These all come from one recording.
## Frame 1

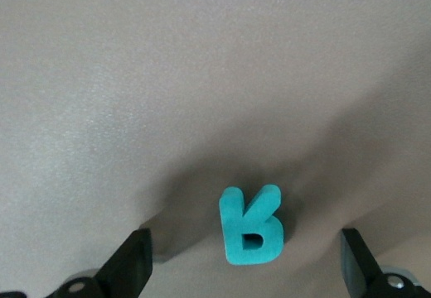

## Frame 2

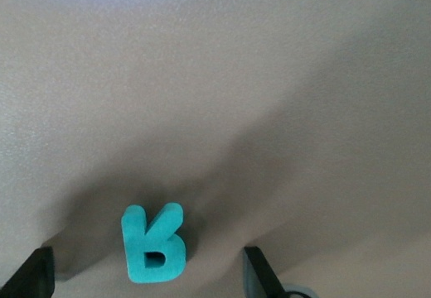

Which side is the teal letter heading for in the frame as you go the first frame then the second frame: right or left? Left.
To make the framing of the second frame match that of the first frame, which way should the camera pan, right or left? Left.
